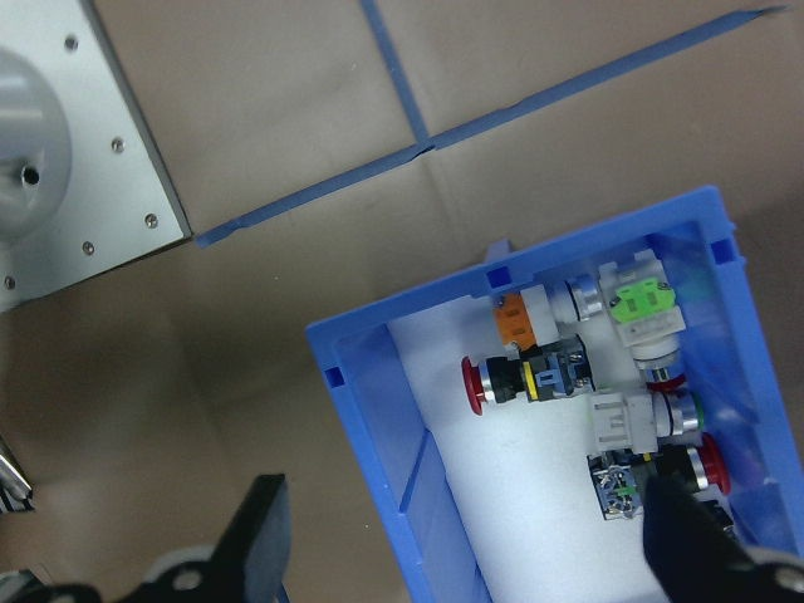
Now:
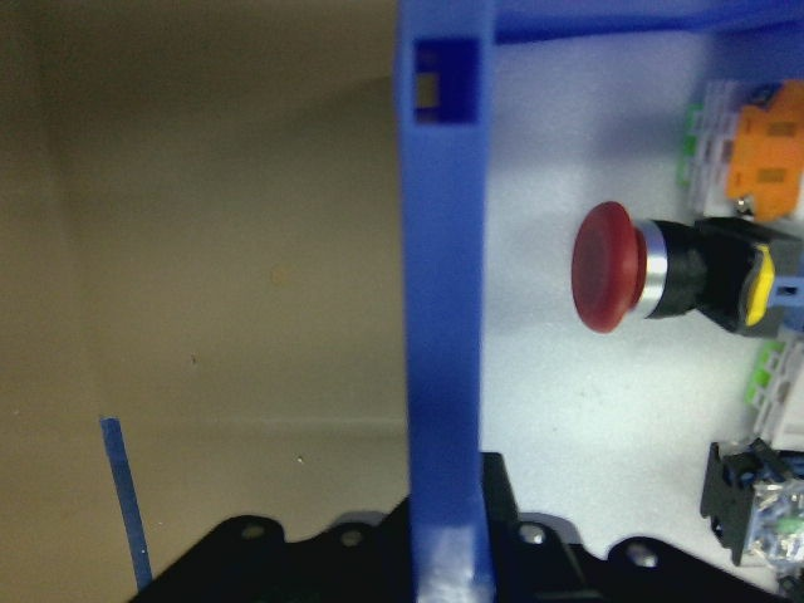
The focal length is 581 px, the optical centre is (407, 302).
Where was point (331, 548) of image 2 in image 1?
on the gripper
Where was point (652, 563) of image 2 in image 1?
on the gripper
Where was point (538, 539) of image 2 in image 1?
on the gripper
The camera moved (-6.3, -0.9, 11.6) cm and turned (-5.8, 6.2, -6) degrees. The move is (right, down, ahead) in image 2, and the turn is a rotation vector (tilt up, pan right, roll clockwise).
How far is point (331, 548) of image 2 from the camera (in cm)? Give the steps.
Match in image 1: it moves with the camera, so can't triangulate
Depth ≈ 10.8 cm
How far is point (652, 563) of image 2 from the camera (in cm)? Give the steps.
Match in image 1: it moves with the camera, so can't triangulate
Depth ≈ 10.1 cm
